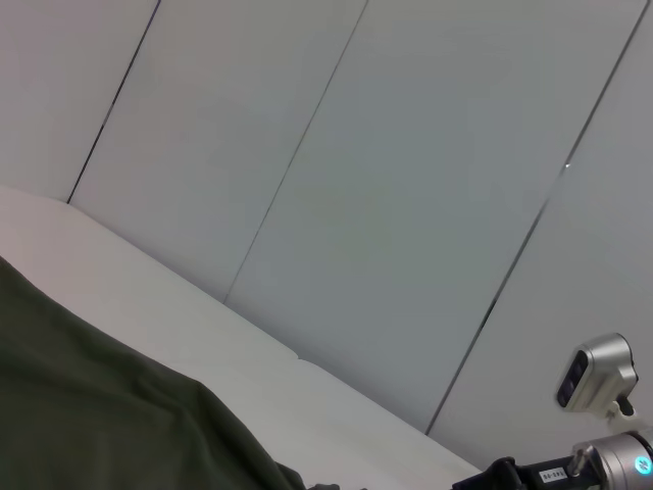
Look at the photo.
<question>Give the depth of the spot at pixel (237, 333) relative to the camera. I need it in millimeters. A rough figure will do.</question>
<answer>About 874 mm.</answer>
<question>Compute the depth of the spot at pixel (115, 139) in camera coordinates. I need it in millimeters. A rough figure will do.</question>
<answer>About 1159 mm.</answer>
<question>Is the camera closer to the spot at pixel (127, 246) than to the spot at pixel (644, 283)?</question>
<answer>No.</answer>
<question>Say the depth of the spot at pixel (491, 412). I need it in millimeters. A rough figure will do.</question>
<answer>About 842 mm.</answer>
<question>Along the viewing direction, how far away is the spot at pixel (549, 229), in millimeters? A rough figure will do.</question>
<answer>About 841 mm.</answer>
